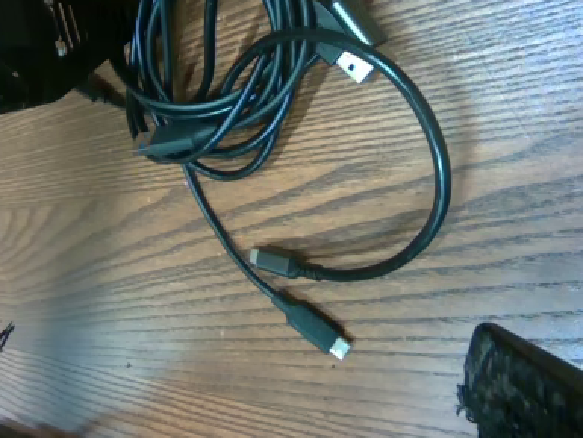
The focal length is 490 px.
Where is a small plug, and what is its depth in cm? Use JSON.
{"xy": [311, 322], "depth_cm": 22.1}
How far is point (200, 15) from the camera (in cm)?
23.7
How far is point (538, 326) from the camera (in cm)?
16.9
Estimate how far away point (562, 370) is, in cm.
7.3
